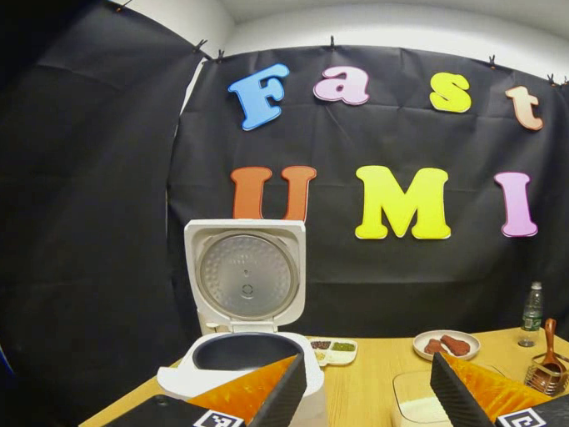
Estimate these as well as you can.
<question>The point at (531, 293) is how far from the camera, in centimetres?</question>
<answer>It's roughly 44.1 centimetres from the lens.</answer>
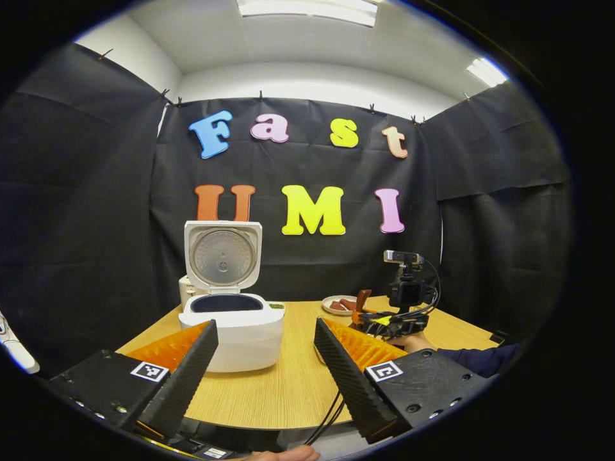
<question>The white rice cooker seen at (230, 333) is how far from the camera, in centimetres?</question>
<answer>It's roughly 31.4 centimetres from the lens.</answer>
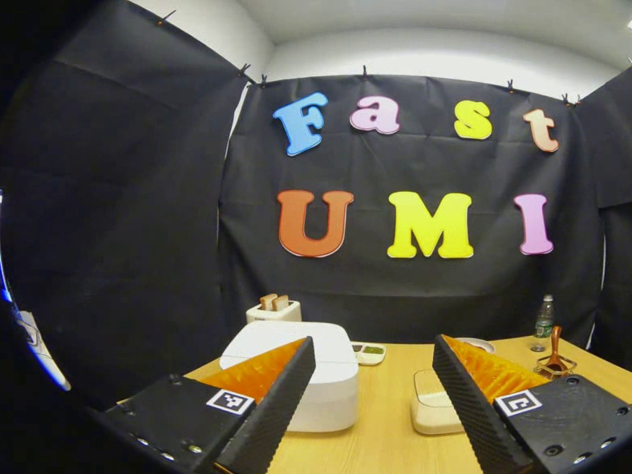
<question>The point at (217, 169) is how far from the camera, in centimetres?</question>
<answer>It's roughly 101.6 centimetres from the lens.</answer>
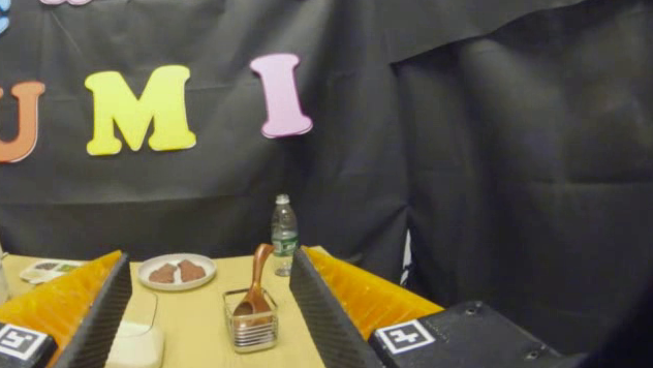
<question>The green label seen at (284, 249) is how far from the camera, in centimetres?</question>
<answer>It's roughly 79.5 centimetres from the lens.</answer>
